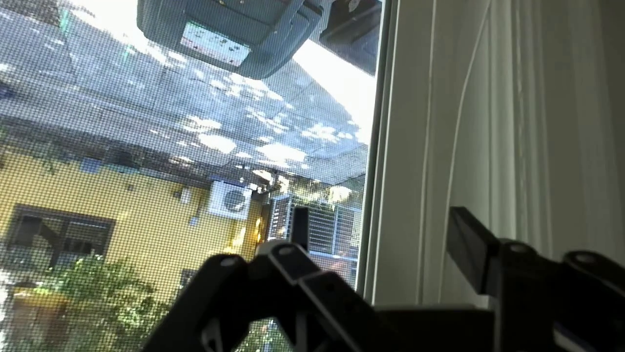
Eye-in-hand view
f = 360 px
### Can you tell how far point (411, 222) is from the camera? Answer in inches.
~9.0in

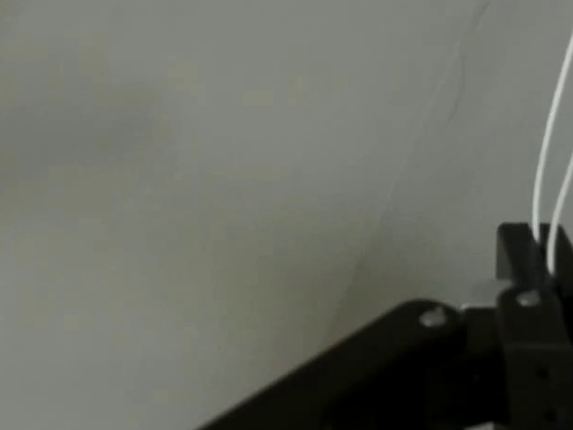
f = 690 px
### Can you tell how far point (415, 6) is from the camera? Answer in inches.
~15.5in

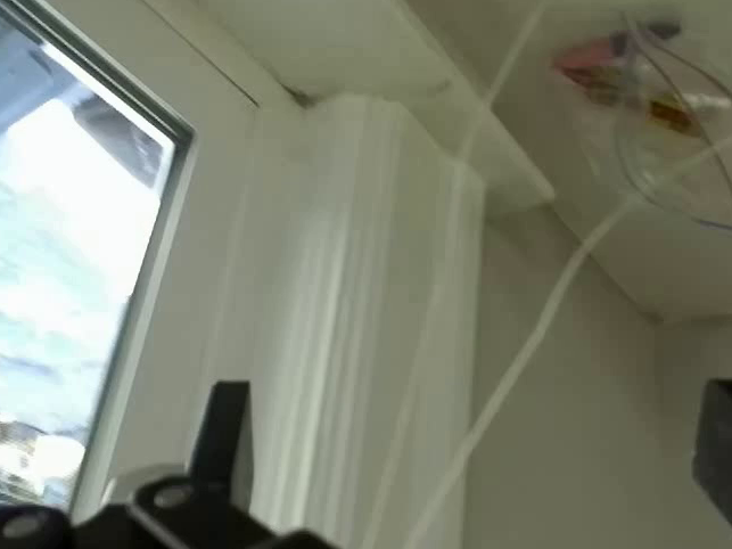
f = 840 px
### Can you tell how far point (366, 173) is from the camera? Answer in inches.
~16.7in

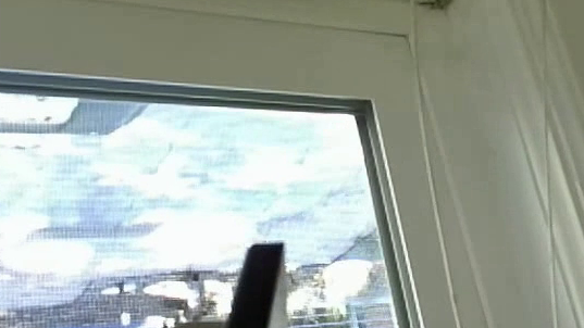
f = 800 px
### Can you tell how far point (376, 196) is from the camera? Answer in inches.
~15.4in

